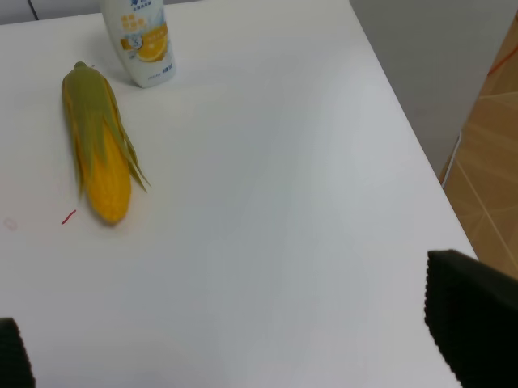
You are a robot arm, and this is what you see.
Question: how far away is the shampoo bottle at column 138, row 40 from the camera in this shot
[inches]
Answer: The shampoo bottle at column 138, row 40 sits about 18.2in away.

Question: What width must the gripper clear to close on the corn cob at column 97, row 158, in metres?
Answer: Somewhere near 0.047m.

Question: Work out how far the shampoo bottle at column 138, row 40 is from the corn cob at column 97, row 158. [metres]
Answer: They're about 0.128m apart.

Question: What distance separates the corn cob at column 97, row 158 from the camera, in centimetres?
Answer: Its depth is about 41.4cm.

